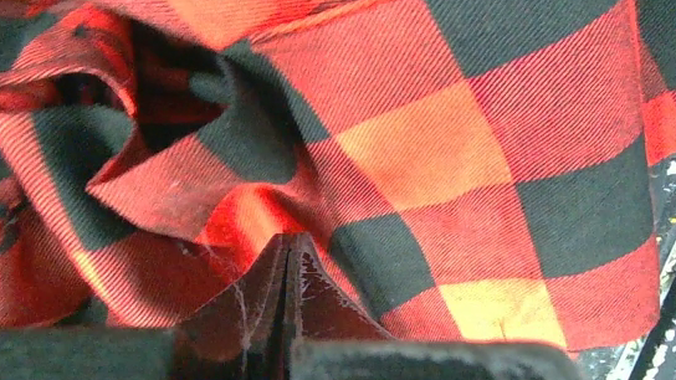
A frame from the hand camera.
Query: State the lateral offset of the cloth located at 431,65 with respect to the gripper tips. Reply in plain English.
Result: Just about 3.5 centimetres to the right.
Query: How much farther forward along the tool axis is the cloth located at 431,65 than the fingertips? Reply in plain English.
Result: 1.1 centimetres ahead.
